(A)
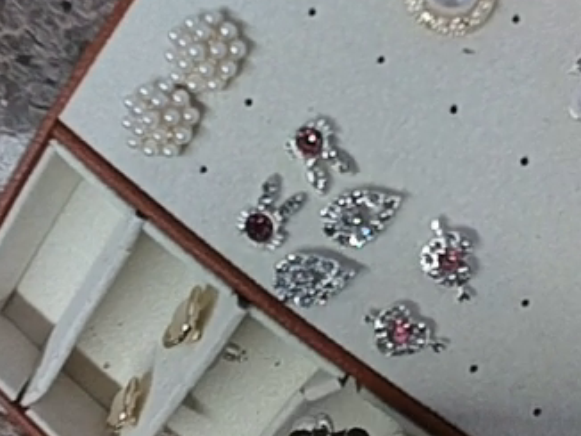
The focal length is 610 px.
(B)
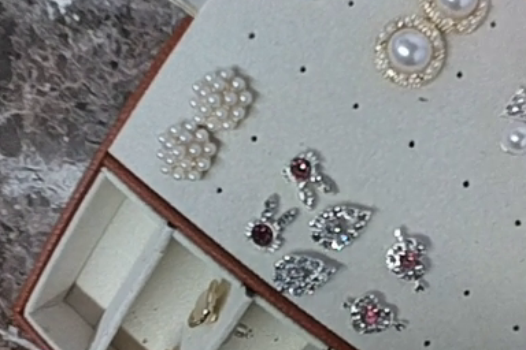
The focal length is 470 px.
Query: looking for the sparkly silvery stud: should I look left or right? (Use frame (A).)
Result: right
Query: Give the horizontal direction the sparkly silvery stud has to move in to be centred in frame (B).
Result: left
